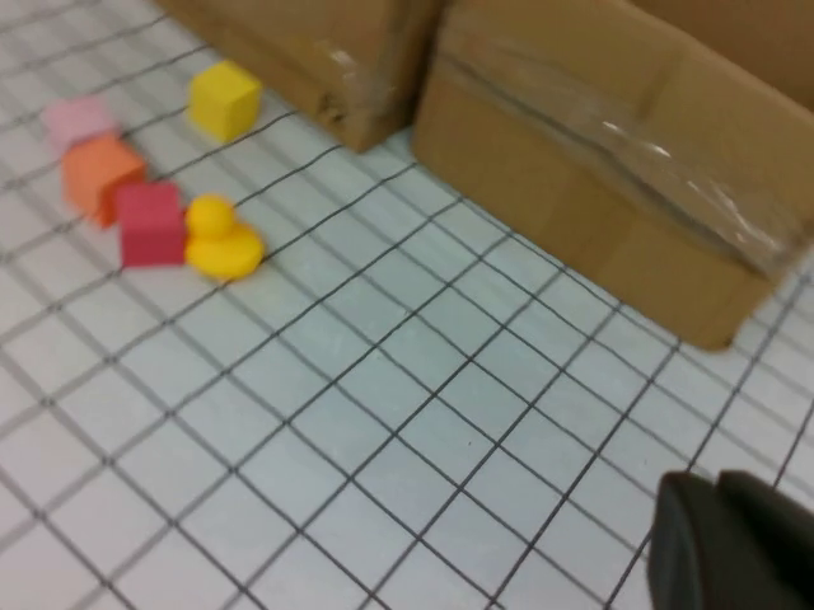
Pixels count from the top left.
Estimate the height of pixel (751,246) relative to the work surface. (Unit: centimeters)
It's 10.2 centimeters up.
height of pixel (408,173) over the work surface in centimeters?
Its height is 0.0 centimeters.
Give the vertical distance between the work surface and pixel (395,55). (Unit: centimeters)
It's 7.8 centimeters up.
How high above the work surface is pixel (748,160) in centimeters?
It's 14.8 centimeters up.
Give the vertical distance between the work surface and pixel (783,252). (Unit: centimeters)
It's 11.0 centimeters up.
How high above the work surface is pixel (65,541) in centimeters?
It's 0.0 centimeters up.
